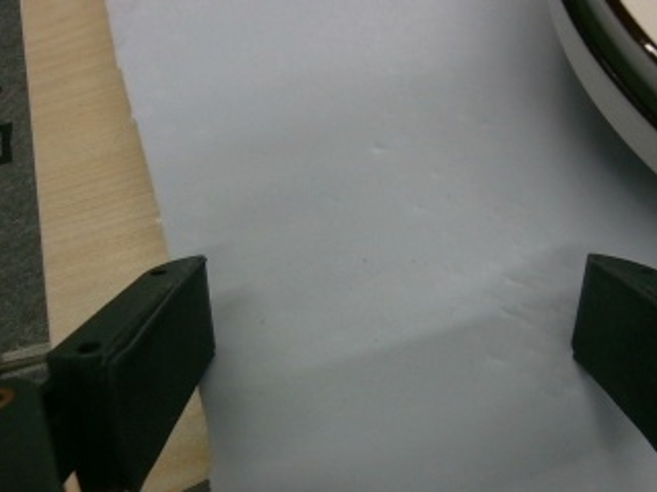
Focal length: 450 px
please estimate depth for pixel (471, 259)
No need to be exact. Close to 10 centimetres.
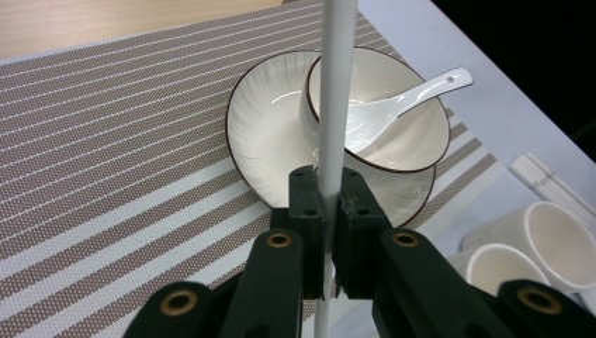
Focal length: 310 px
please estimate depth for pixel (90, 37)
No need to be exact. Close to 30 centimetres.
